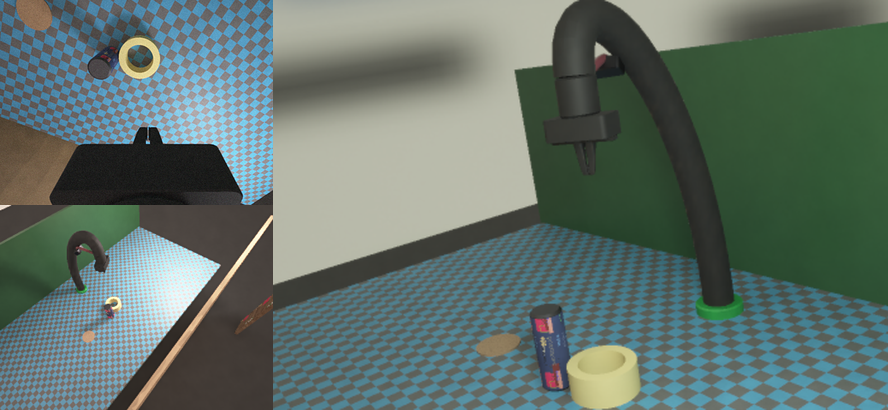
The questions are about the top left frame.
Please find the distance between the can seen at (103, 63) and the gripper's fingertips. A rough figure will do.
23 cm
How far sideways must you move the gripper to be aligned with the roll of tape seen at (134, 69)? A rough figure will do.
Left by 4 cm
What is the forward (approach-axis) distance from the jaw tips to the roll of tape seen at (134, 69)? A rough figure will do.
32 cm
